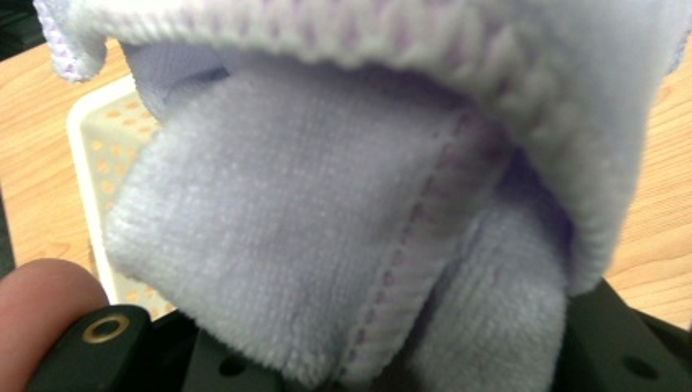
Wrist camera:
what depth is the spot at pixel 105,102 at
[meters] 0.255 m
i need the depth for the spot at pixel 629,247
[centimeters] 25.1 cm
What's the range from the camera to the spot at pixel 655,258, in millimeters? 248 mm
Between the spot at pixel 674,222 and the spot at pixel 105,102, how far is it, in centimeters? 41.6 cm
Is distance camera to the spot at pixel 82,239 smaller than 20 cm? nope
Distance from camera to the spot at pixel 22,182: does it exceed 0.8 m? nope
